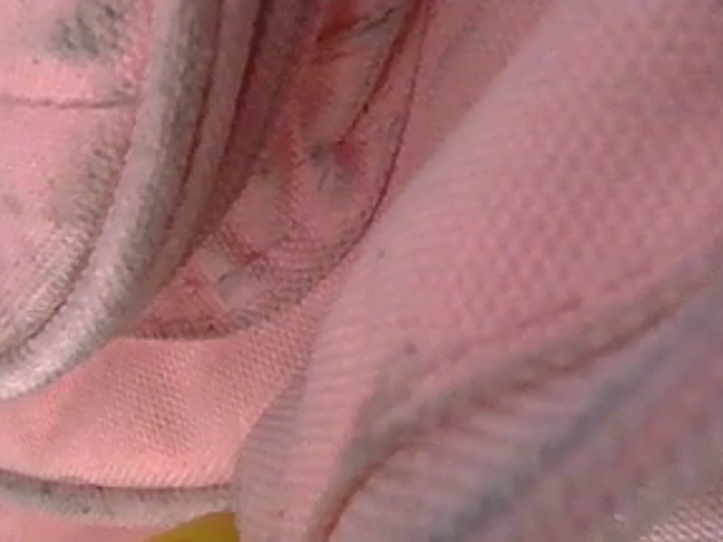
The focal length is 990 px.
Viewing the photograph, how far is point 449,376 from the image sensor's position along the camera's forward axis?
73 mm

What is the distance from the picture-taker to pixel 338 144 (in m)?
0.127

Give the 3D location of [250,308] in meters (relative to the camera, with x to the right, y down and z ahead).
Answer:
(-0.015, 0.005, 0.135)

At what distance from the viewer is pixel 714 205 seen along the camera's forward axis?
72 mm

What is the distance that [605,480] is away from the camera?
69 mm

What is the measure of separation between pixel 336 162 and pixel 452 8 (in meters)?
0.024

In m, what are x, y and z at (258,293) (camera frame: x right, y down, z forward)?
(-0.014, 0.003, 0.134)

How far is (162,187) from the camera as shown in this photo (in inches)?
4.42

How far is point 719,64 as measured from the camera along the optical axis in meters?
0.073

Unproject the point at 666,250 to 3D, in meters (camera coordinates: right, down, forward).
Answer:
(0.021, -0.002, 0.072)

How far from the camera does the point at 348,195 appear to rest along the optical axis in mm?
129

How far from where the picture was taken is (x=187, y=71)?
0.344 ft

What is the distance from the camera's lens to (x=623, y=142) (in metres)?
0.073
